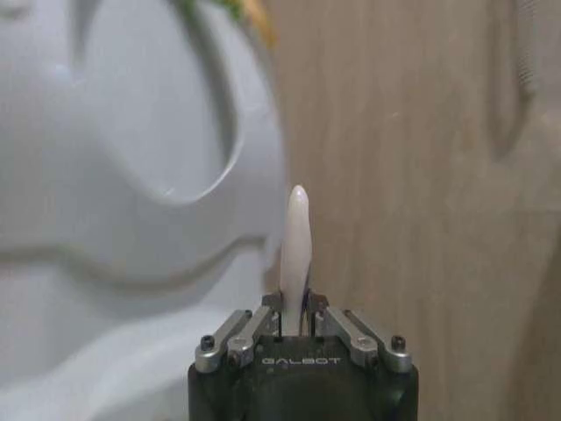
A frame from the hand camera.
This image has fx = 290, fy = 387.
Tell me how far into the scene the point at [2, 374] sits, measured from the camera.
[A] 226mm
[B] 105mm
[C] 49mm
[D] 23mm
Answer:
[A] 226mm
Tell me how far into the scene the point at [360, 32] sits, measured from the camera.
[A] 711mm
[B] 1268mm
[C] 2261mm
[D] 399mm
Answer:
[A] 711mm
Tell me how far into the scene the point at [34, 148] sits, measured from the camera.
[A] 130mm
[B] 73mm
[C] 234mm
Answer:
[C] 234mm
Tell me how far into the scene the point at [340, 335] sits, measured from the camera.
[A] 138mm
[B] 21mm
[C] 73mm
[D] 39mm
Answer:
[A] 138mm
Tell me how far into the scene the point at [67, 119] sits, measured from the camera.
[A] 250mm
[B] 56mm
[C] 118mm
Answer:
[A] 250mm
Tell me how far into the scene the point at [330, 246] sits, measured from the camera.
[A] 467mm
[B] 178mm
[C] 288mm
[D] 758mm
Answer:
[D] 758mm
